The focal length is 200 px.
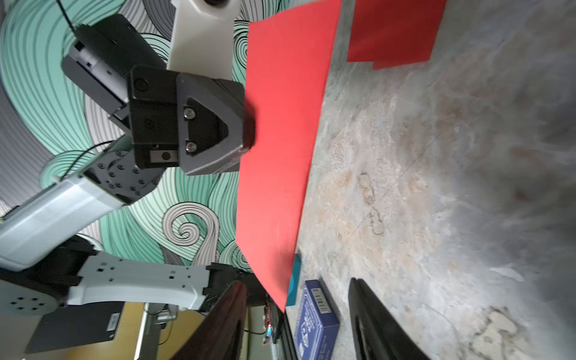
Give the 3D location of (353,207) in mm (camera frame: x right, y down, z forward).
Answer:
(60, 28, 200)

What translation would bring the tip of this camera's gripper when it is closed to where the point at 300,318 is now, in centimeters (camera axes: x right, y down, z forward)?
(0.9, 11.7, 16.3)

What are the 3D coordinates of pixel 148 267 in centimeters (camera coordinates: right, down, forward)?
(-28.3, 16.3, 39.4)

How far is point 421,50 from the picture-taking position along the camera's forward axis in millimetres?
133

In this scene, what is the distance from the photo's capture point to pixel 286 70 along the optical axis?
0.269ft

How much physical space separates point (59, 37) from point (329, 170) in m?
0.695

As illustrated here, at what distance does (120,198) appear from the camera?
25.0cm

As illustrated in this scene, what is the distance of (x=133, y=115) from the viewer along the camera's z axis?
14.3cm

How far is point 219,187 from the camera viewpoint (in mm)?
691

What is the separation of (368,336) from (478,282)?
6.4 cm

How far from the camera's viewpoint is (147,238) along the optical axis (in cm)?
67.8

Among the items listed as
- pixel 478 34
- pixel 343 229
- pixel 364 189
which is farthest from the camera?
pixel 343 229

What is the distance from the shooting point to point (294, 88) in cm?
7.9

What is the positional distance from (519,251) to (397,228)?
6.4 cm

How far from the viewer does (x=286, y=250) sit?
0.090 metres

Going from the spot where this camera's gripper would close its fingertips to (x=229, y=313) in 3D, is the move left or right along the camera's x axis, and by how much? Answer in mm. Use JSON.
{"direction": "left", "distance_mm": 27}

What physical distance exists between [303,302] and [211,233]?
578 mm

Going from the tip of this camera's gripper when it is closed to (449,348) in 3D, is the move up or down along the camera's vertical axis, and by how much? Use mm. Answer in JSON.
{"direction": "down", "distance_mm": 35}

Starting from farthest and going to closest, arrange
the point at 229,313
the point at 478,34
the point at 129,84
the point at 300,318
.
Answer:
the point at 300,318 → the point at 129,84 → the point at 478,34 → the point at 229,313

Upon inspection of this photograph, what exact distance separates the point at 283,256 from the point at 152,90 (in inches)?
5.46

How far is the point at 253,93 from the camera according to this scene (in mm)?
102

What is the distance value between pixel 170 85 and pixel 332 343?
268 millimetres

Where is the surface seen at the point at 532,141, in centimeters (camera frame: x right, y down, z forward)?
(10.0, -1.4, 8.4)

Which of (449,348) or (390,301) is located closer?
(449,348)

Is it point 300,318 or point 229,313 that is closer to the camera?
point 229,313

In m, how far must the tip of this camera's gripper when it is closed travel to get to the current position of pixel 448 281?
0.086

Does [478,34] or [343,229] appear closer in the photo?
[478,34]
